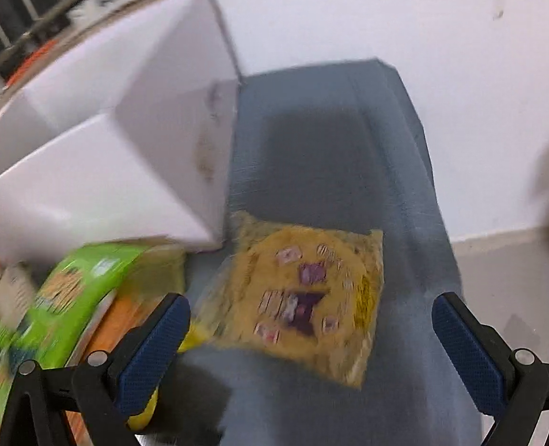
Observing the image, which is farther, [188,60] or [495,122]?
[495,122]

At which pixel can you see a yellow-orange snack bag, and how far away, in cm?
(309, 297), 15.1 cm

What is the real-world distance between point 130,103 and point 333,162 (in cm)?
14.4

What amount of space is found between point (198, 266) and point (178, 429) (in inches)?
4.26

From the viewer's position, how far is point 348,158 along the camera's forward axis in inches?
8.00

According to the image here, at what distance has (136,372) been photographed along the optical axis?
70 millimetres

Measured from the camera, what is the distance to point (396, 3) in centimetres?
20.5

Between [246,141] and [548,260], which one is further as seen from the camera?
[548,260]

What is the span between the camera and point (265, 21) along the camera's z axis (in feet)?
0.774

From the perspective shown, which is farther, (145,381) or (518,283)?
(518,283)

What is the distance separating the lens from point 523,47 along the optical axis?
8.05 inches

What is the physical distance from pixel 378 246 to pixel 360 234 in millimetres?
14

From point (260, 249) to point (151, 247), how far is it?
67 mm

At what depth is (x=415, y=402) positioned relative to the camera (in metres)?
0.117

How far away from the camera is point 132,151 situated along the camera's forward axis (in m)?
0.109

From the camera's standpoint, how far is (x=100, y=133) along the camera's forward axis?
95 millimetres

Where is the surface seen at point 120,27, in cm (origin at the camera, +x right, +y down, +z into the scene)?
(-16.5, -19.3, 21.7)

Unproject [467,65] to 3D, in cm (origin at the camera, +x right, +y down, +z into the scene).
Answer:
(22.1, -18.5, 25.0)

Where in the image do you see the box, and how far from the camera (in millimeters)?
(132, 150), 108 millimeters
